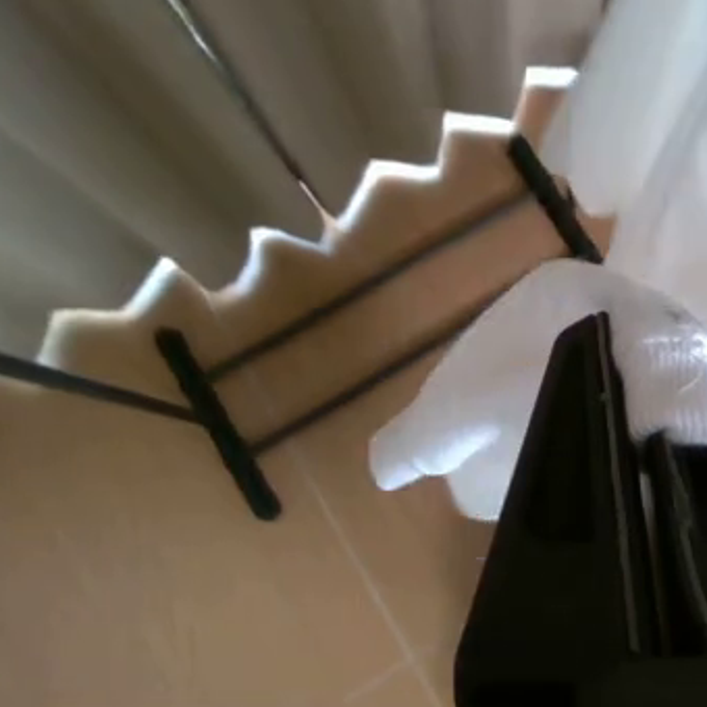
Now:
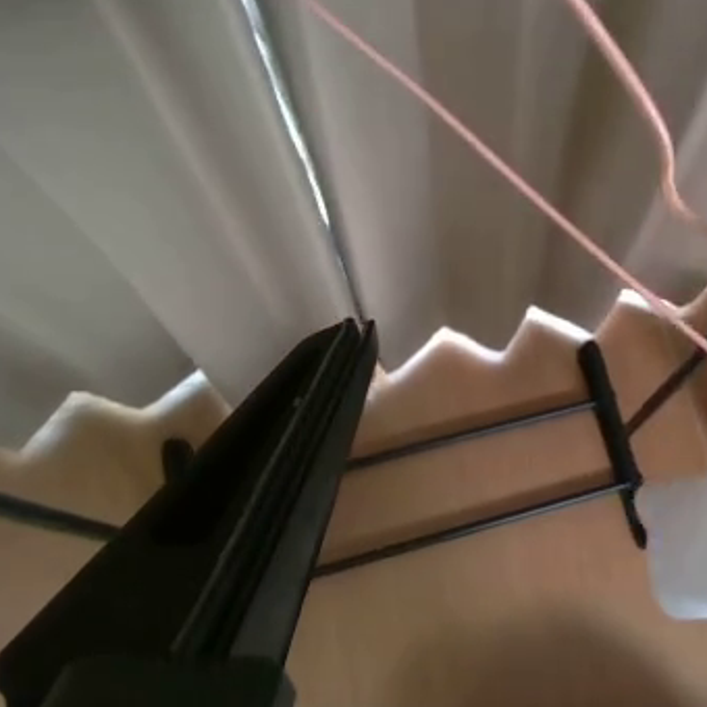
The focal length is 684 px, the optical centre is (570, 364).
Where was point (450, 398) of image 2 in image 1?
[402, 225]
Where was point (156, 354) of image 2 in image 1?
[112, 247]
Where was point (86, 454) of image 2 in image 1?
[92, 364]
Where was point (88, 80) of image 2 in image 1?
out of view
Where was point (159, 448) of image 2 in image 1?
[152, 341]
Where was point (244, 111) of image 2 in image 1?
out of view
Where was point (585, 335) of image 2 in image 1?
[506, 127]
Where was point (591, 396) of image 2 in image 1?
[529, 185]
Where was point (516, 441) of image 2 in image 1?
[473, 247]
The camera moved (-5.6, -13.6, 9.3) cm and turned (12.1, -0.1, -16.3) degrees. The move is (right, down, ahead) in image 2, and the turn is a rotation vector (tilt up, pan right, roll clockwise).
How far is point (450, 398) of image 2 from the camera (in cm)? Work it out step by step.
In image 1: (402, 225)
Lens distortion: small
With the camera's turn undone = (402, 225) rotated by (-12.1, 0.1, 16.3) degrees = (432, 329)
Shift in y = 329 − 398 = -69 px
Pixels from centre = 329 − 364 = -35 px
Depth = (focal length × move down − pixels from centre × move ahead) ÷ shift = (684 × (-13.6) − (-35) × 9.3) ÷ (-69) = (-9302.4 − (-325.5)) ÷ (-69) = -8976.9 ÷ (-69) = 130.1 cm
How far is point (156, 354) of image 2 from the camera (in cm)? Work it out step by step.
In image 1: (112, 247)
Lens distortion: too large to triangulate
Estimated depth ≈ 98.7 cm
